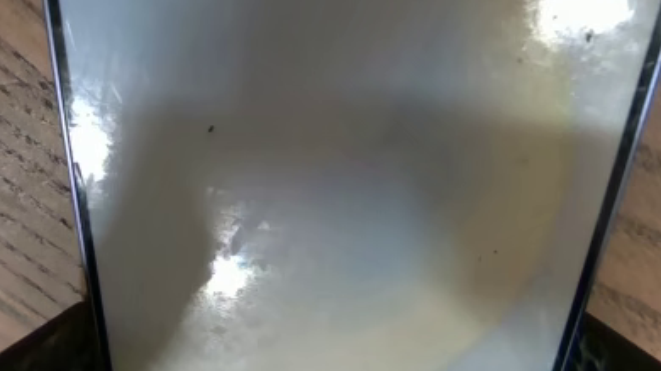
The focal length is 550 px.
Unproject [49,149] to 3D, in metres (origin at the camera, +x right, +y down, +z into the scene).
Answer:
(-0.044, -0.006, 0.086)

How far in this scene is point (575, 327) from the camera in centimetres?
8.7

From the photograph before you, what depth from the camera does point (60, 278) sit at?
0.098 m

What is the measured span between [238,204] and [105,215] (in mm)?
21

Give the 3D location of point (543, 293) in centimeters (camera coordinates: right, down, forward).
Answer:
(3.3, 1.7, 8.7)

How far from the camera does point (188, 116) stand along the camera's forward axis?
0.251 ft

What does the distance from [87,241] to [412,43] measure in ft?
0.191

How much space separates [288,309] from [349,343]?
0.012 metres

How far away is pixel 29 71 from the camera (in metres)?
0.080

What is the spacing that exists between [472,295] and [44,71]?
7.3 centimetres

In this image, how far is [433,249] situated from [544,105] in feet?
0.088

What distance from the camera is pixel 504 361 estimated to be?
9.2 centimetres

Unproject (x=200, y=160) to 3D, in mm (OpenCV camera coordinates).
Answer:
(-19, -4, 80)

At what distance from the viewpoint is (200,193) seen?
82mm

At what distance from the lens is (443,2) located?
6.9 centimetres

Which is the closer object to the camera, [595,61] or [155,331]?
[595,61]

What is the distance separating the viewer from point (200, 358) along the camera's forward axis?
0.095 metres

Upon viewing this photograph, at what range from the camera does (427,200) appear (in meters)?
0.081

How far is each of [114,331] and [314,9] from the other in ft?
0.203
